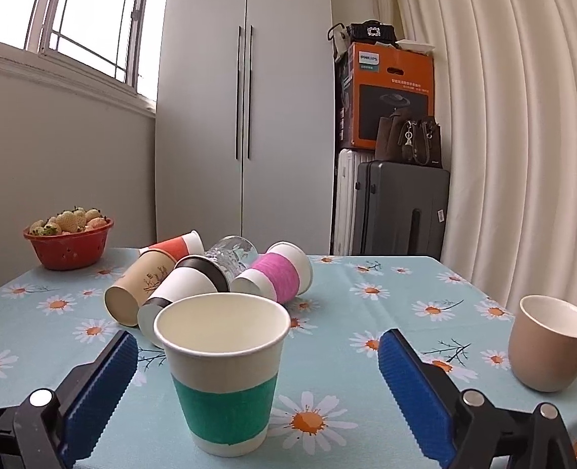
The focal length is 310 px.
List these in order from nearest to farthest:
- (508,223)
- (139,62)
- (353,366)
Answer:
1. (353,366)
2. (508,223)
3. (139,62)

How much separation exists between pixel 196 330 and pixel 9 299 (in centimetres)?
37.2

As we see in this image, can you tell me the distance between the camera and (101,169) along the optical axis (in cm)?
108.8

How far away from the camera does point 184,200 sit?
5.465ft

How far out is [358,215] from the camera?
1409 millimetres

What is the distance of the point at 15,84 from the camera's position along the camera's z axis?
1.704 feet

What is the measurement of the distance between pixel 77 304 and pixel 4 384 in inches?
7.09

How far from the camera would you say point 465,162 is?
1.10 meters

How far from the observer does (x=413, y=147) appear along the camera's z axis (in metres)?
1.20

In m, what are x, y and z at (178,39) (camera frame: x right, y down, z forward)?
(-0.598, -1.132, 1.452)

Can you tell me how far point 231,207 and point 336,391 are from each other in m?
1.53

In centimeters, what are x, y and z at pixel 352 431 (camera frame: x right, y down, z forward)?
(4.9, 13.6, 18.4)

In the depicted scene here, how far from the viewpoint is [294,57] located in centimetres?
152.5

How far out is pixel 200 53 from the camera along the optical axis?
1484 mm

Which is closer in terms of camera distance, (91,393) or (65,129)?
(91,393)

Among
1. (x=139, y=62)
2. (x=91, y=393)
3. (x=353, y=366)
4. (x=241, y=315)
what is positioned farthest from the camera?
(x=139, y=62)

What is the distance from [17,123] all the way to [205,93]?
1113 mm

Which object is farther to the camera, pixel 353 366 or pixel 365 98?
pixel 365 98

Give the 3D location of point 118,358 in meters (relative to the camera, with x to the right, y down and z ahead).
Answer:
(-0.057, 0.042, 0.087)

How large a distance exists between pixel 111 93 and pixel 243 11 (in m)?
0.92

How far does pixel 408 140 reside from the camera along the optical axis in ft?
3.95

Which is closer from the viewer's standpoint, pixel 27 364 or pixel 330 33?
pixel 27 364

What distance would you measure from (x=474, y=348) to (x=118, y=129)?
1.45m
